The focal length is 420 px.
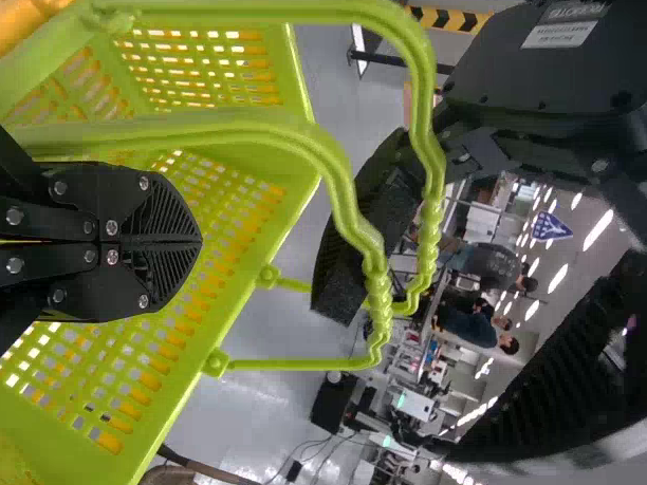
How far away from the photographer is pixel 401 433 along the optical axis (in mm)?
4002

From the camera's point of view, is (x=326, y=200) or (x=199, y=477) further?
(x=326, y=200)

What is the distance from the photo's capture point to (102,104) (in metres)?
0.353

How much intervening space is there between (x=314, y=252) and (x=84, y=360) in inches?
108.76

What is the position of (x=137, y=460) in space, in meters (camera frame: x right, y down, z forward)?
(-0.134, 0.158, 0.300)

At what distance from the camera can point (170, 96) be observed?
14.99 inches

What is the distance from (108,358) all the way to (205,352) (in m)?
0.078

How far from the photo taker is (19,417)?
0.997ft

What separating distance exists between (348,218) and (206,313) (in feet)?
0.777

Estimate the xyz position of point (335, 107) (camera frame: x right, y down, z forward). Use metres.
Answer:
(0.080, -0.899, 2.753)

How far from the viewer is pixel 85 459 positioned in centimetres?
29.5

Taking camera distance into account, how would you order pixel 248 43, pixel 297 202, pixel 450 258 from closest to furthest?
pixel 248 43
pixel 297 202
pixel 450 258

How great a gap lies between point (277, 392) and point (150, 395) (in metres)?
3.025

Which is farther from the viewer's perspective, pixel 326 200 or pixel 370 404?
pixel 370 404

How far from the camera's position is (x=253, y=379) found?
106.02 inches

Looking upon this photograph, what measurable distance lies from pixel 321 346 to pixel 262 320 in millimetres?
1395

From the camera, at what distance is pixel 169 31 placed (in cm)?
32.3

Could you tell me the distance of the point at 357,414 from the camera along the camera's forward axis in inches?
167.12

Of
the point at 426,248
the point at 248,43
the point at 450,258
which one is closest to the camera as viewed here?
the point at 426,248

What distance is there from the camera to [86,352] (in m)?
0.337

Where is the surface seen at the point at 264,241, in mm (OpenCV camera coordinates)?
(-54, -1, 382)

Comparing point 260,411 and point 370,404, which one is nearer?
point 260,411

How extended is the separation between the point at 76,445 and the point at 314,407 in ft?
13.470
